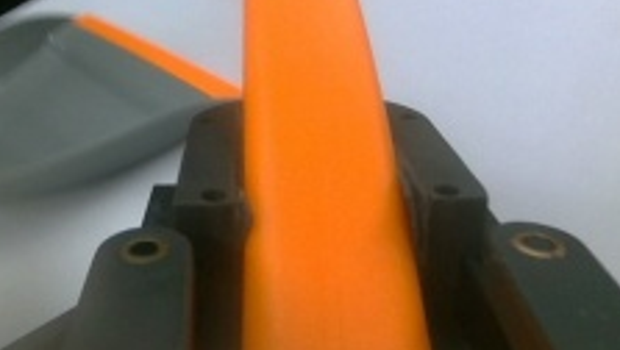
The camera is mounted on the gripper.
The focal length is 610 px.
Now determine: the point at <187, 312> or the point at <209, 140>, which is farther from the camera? The point at <209, 140>
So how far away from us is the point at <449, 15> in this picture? Approximately 11.9in
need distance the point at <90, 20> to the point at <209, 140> Approximately 13.0in
